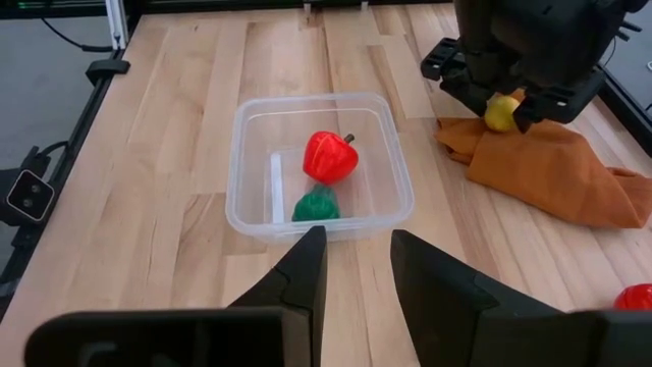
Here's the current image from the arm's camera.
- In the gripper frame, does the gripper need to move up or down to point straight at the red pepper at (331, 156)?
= down
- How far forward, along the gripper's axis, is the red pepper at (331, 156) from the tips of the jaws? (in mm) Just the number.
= 246
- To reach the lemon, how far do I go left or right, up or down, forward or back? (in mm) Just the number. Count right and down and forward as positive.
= [+210, -7, +325]
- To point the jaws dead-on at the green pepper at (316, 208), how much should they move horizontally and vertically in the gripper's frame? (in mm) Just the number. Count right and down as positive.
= [-19, +75]
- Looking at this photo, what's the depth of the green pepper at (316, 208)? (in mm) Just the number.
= 317
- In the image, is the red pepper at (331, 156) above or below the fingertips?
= above
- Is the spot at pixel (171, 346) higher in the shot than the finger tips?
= no
